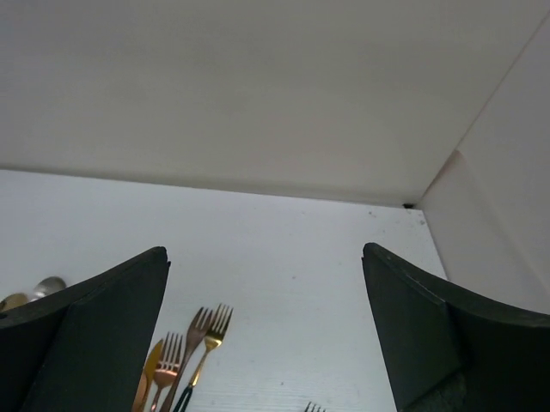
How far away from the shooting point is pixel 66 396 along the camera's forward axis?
0.077 m

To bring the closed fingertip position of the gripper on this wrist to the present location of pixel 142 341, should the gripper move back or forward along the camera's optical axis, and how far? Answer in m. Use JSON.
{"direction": "back", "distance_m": 0.030}

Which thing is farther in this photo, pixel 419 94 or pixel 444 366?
pixel 419 94

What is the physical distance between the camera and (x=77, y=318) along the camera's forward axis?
8.2 centimetres

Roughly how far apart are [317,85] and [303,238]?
24.9cm

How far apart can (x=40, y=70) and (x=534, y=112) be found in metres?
0.650

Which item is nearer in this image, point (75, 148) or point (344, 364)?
point (344, 364)

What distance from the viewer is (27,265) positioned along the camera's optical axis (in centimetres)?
47.6

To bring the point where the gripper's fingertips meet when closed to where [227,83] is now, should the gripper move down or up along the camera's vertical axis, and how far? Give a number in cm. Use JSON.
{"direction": "up", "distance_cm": 19.4}

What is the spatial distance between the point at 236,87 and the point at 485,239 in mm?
429

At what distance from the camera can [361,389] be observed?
43.6 centimetres

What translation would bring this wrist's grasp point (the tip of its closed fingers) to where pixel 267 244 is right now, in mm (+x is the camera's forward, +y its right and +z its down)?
(415, -9, 40)

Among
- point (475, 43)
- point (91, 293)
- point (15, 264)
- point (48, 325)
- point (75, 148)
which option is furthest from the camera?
point (75, 148)

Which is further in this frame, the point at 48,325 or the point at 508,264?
the point at 508,264

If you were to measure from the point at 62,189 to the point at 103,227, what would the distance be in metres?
0.116

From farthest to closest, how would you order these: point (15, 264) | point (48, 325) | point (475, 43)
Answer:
point (15, 264)
point (475, 43)
point (48, 325)

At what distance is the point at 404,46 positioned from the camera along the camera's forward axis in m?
0.437

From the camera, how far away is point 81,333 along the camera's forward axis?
0.273 ft

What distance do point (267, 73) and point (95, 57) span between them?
0.227 meters

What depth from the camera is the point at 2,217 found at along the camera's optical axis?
20.51 inches

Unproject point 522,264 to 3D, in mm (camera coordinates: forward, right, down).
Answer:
(437, 320, 73)

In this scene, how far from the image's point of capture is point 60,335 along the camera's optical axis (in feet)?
0.247

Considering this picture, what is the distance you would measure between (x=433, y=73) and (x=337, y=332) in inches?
15.26

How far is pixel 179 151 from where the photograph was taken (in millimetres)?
568

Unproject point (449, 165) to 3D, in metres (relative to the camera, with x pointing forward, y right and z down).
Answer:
(0.595, 0.306, -0.076)

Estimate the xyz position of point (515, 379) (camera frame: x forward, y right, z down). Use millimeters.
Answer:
(56, 40, 29)

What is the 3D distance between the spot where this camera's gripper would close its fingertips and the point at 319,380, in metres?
0.356
